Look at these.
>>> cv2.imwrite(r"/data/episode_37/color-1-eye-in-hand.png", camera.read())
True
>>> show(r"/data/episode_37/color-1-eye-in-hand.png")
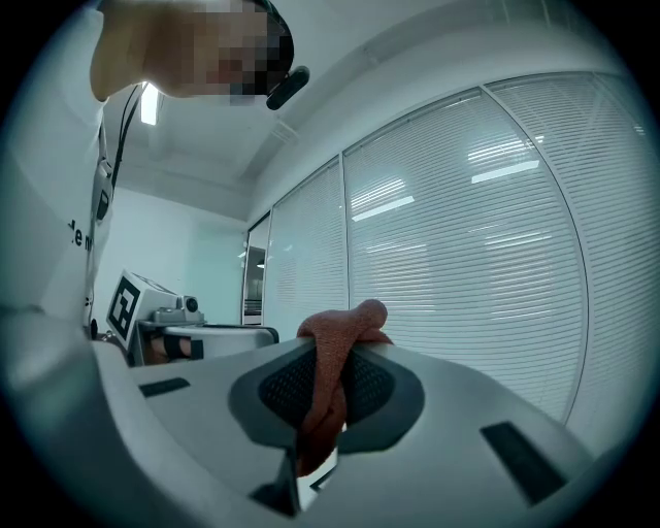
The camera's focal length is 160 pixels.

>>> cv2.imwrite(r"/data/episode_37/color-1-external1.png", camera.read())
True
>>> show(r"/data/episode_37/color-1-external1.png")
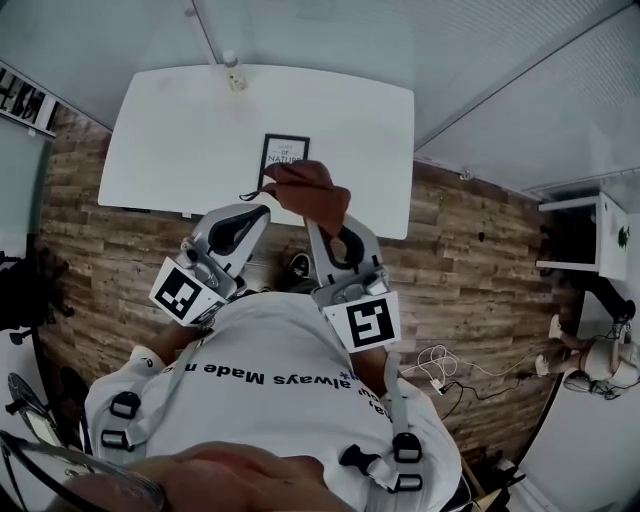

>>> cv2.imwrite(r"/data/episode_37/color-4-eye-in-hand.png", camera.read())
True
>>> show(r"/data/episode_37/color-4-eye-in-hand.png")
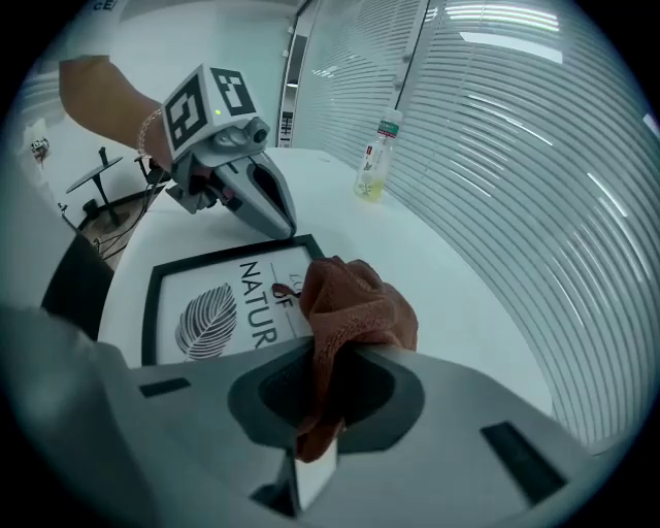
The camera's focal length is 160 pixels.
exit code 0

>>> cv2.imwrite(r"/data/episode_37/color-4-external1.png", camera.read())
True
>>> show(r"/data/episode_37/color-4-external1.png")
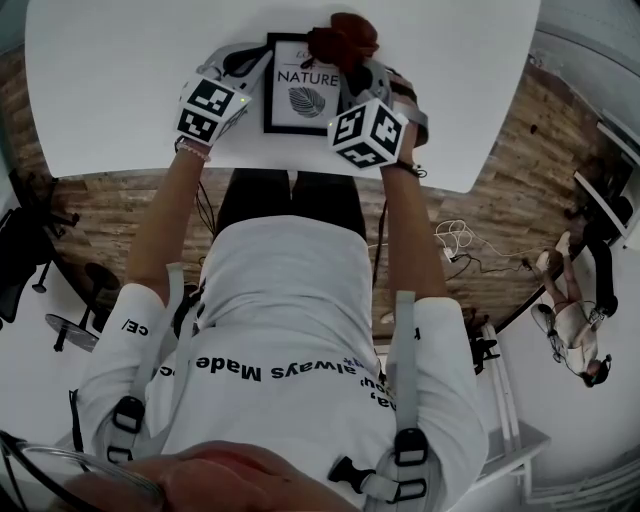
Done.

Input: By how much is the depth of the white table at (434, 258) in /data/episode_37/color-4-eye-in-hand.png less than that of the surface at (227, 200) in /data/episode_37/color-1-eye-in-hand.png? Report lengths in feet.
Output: 6.1 ft.
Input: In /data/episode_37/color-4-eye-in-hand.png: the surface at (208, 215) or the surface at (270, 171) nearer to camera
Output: The surface at (270, 171).
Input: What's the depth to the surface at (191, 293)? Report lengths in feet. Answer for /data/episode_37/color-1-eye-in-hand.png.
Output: Approximately 5.5 ft.
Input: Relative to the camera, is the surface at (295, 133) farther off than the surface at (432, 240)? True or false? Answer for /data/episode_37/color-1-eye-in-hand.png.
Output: True.
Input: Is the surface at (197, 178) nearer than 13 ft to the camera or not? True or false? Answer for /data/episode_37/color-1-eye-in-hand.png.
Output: True.
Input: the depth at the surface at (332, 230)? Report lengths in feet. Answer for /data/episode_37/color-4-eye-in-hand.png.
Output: Approximately 0.8 ft.
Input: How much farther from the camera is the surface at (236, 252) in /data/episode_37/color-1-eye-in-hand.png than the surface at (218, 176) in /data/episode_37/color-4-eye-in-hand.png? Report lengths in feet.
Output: 6.8 ft.
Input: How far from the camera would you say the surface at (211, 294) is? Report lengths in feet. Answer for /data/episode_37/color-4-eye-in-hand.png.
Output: Approximately 0.4 ft.
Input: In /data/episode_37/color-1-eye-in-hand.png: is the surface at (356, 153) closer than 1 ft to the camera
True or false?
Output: False.
